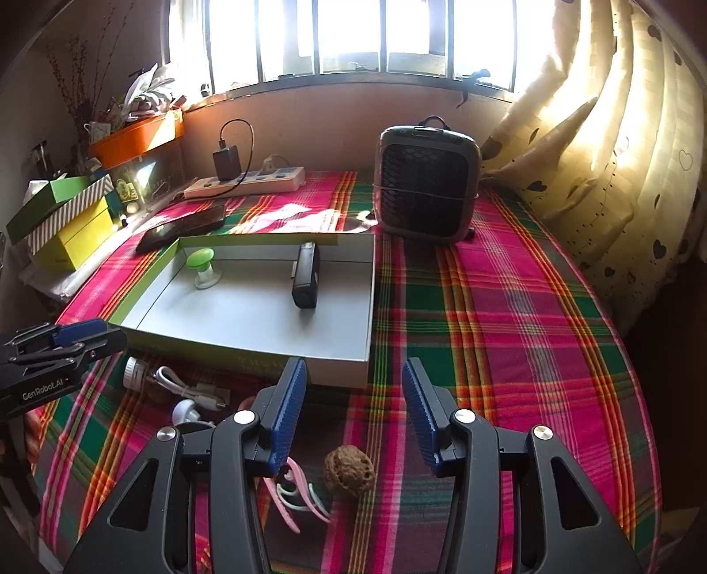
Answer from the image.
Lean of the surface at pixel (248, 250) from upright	4°
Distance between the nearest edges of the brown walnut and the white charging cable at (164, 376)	7.7 cm
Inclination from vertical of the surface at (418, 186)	9°
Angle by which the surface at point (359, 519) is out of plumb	90°
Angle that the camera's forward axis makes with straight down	49°
